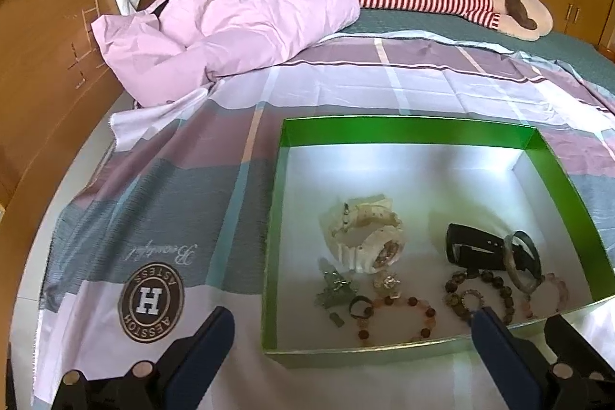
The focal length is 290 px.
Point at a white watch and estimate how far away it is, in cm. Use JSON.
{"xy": [369, 238], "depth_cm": 22.3}
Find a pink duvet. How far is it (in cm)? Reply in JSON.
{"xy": [250, 14], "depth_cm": 39.7}
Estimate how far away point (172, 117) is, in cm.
33.4
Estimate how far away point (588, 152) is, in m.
0.37
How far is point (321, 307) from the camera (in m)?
0.23
